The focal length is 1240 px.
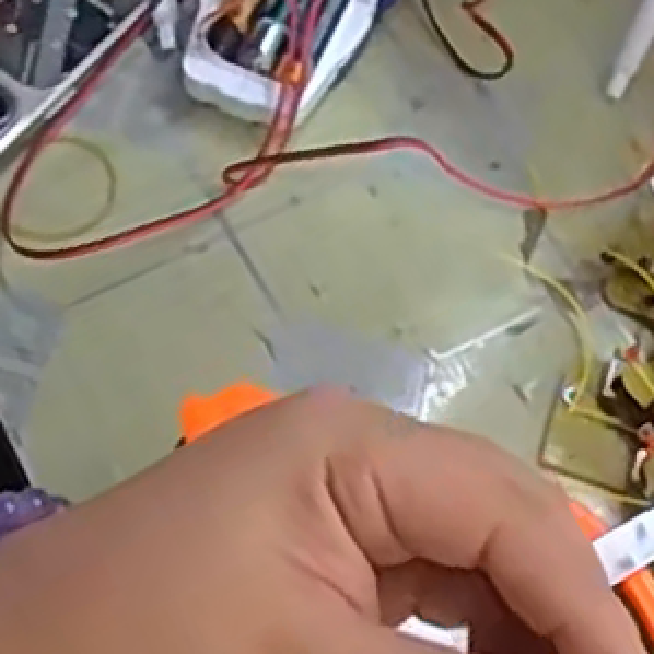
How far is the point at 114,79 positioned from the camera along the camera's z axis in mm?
486

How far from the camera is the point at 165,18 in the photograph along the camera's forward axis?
48.7cm

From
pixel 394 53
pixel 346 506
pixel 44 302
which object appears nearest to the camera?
pixel 346 506

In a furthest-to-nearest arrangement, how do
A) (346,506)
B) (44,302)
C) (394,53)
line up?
(394,53)
(44,302)
(346,506)

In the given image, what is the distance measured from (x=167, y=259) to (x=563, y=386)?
148mm

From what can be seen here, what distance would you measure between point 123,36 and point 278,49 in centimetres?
6.3

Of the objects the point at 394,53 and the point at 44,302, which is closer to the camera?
the point at 44,302

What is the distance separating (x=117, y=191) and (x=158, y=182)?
0.61 inches

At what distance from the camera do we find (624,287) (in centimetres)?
43.1

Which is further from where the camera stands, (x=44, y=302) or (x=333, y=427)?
(x=44, y=302)

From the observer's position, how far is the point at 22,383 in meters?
0.427

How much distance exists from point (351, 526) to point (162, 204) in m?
0.257

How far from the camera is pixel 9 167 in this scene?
46.3 cm

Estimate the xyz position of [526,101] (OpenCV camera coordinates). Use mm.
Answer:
(78, -88, 483)

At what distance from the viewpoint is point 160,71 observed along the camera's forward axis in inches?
19.26

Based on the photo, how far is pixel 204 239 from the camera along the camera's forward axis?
1.481 feet

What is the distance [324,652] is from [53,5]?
1.132 feet

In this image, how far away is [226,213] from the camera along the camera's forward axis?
0.453 meters

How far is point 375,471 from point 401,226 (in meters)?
0.247

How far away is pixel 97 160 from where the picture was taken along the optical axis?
46.7cm

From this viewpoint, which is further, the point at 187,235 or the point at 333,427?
the point at 187,235

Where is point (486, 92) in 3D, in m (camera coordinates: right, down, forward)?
(0.062, -0.091, 0.484)

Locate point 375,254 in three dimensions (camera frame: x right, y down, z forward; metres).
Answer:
(0.017, -0.026, 0.447)
